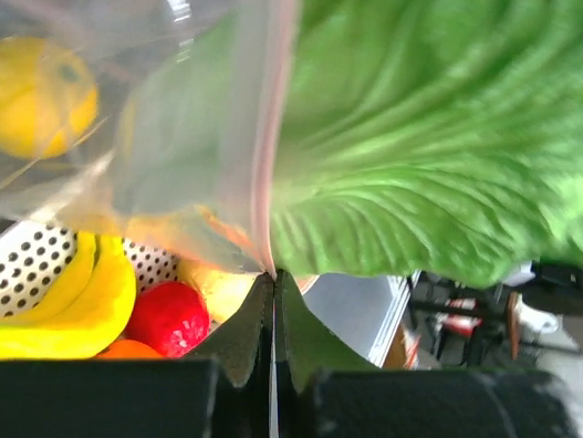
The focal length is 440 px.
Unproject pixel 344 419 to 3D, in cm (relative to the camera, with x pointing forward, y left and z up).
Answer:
(3.1, -0.4, -1.5)

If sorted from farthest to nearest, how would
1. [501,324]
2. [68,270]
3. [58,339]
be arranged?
[501,324] → [68,270] → [58,339]

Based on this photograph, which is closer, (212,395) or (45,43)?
(212,395)

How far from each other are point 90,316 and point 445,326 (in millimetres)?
4417

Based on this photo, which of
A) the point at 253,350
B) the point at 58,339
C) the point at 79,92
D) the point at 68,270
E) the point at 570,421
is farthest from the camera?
the point at 79,92

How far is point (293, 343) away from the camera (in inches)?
3.37

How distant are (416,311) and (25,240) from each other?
400.6cm

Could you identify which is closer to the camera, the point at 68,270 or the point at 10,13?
the point at 68,270

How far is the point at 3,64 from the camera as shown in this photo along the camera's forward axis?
0.38m

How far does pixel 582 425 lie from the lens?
33mm

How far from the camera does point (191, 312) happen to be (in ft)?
1.23

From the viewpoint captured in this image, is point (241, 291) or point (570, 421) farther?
point (241, 291)

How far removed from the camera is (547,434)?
0.03m

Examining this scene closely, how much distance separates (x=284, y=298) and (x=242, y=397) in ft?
0.23

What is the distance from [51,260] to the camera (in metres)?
0.34

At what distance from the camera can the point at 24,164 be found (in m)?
0.39

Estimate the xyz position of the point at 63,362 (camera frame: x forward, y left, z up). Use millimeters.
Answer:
(35, 19, -12)

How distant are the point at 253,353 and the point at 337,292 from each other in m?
0.70

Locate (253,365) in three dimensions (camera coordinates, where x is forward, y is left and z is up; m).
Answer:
(0.074, 0.006, -0.025)

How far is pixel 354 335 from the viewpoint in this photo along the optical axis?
32.81 inches

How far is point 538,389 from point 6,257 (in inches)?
14.18

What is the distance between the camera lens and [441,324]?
14.204 feet
